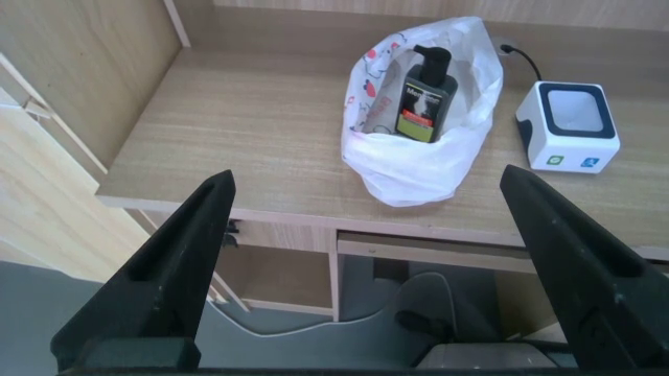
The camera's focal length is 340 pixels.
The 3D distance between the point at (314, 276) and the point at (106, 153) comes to 65.1 cm.
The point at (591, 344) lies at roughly 8.3 cm from the camera.
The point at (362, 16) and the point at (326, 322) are 83.6 cm apart.
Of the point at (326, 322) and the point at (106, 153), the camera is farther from the point at (326, 322).
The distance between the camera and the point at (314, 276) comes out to 101.2 cm.
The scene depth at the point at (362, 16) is 69.4 cm.
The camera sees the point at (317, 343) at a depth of 102.2 cm.
